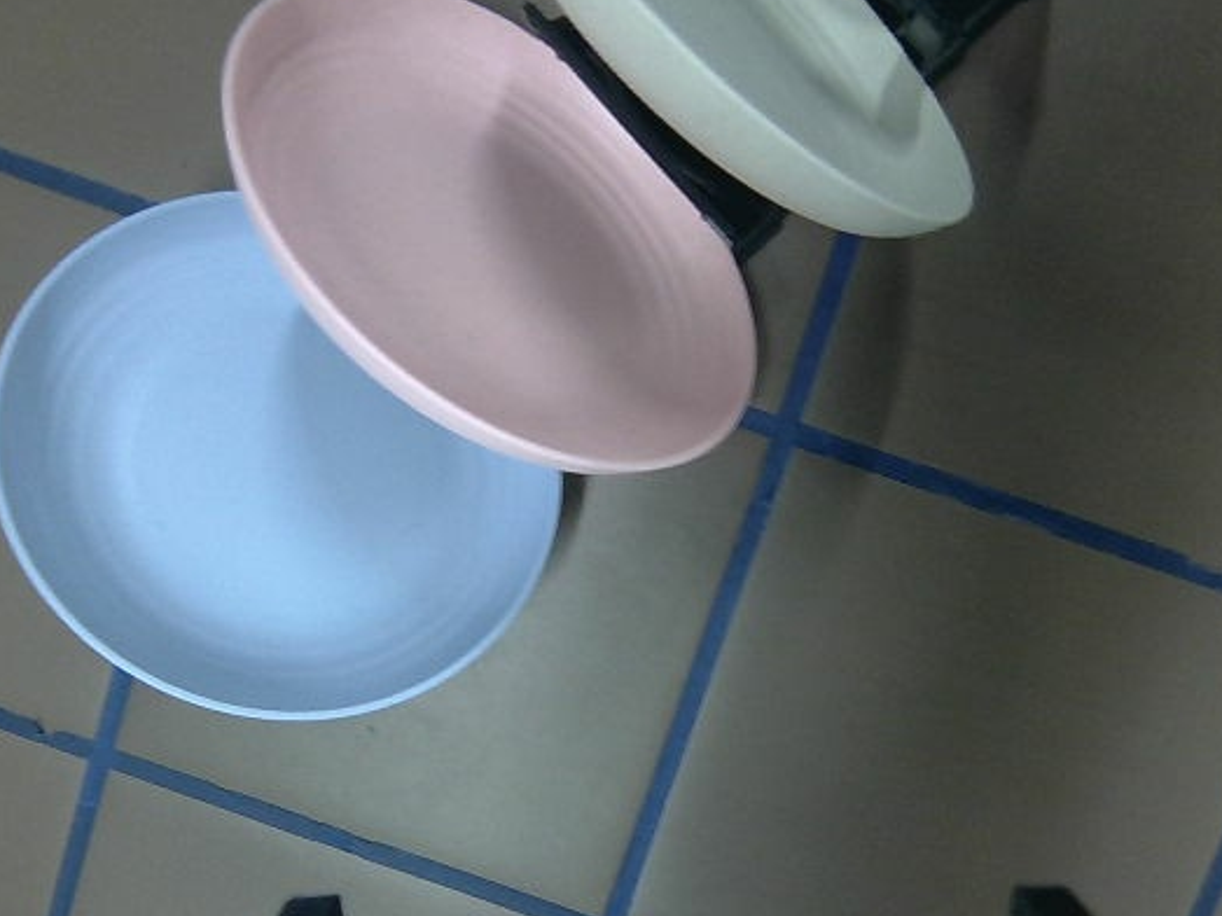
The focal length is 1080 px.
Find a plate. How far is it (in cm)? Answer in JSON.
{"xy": [260, 533], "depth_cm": 42.6}
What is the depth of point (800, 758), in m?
0.47
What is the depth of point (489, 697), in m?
0.48
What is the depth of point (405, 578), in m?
0.43
